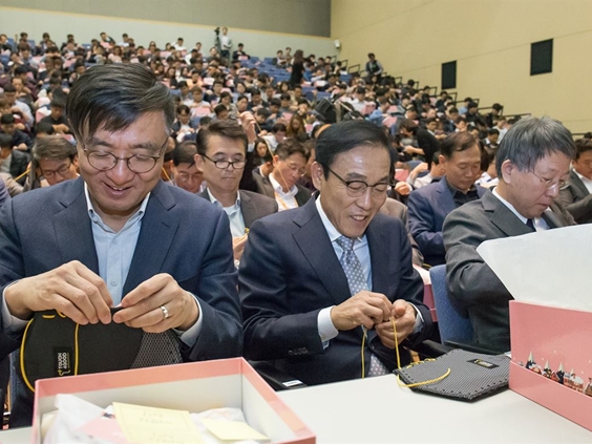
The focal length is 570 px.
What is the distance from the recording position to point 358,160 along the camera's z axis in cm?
180

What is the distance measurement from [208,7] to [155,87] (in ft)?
55.4

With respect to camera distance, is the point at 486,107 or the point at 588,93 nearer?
the point at 588,93

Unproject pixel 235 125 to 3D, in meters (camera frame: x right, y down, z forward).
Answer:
(-0.34, -0.54, 3.16)

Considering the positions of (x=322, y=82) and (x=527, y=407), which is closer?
(x=527, y=407)

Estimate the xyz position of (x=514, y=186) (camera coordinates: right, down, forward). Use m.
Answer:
(0.77, -0.13, 2.01)

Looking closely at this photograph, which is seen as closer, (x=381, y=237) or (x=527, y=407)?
(x=527, y=407)

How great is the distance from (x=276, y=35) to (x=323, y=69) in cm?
251

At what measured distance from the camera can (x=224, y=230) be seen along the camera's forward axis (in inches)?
58.1

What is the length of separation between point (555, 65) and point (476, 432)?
476 inches

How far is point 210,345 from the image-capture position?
4.12 feet

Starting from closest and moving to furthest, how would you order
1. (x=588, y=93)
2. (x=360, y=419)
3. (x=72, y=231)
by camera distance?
(x=360, y=419) → (x=72, y=231) → (x=588, y=93)

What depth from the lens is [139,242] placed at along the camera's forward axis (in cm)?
139

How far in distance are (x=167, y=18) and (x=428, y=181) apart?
13.6 meters

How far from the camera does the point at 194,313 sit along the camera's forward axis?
1213 millimetres

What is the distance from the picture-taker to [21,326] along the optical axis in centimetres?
119

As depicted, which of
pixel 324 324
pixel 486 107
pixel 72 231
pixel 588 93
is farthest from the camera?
pixel 486 107

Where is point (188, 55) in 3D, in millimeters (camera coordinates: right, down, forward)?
(-2864, -4442, 15081)

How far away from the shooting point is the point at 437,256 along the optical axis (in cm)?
364

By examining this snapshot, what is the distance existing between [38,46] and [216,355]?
14.0 m

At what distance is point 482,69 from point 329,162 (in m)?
12.7

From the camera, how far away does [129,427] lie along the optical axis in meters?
0.77

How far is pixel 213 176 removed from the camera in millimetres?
3155
